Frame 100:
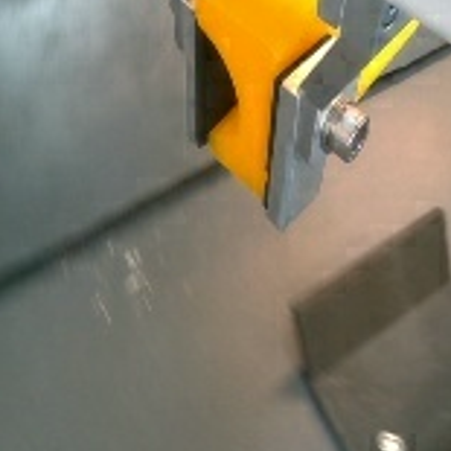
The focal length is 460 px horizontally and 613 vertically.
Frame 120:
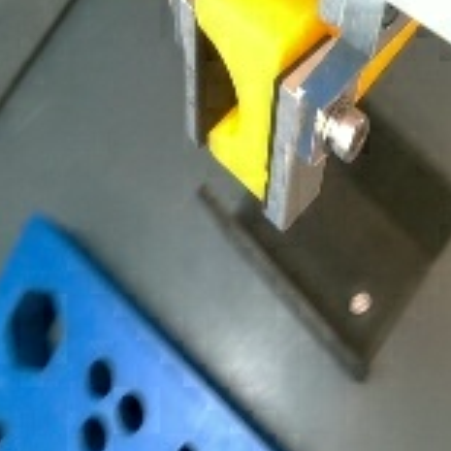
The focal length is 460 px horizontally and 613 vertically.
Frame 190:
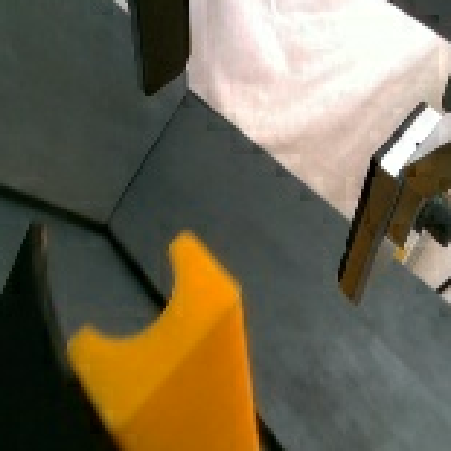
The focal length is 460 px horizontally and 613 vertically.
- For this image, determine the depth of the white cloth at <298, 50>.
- Approximately 65.1 cm.
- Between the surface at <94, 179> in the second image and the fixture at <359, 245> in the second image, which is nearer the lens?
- It looks like the fixture at <359, 245> in the second image is nearer.
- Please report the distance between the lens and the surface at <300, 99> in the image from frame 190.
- About 63.0 cm.
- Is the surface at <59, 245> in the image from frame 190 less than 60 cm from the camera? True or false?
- True
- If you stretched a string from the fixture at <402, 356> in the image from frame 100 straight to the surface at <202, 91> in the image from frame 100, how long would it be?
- The distance is about 20.9 cm.
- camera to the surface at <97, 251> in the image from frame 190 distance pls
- Somewhere near 42.6 cm.
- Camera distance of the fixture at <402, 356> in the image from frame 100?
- The fixture at <402, 356> in the image from frame 100 sits about 28.5 cm away.
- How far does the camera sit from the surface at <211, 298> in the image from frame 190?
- I'd estimate 13.6 cm.
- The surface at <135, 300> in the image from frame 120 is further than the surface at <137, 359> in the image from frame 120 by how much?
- I'd say 4.9 cm.
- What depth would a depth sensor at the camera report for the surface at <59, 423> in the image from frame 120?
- 28.1 cm.
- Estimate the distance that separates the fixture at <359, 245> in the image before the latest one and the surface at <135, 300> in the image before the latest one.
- Roughly 15.9 cm.
